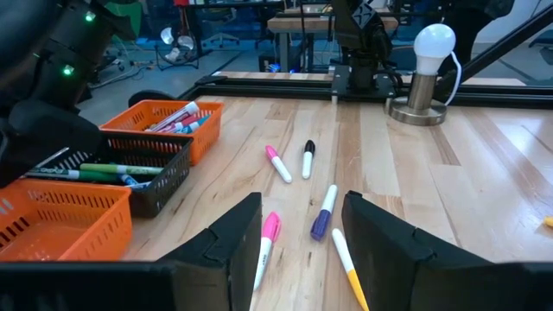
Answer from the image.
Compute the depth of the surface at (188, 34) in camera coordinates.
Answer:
4.007 m.
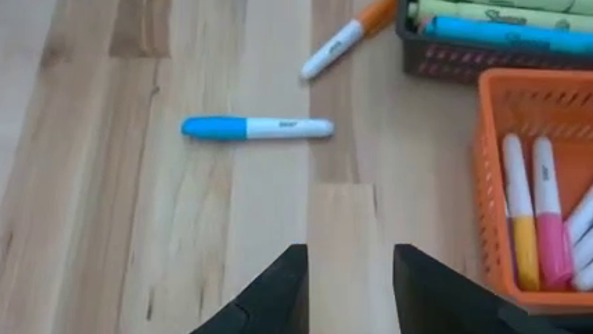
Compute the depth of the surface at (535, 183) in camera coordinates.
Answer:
0.248 m.
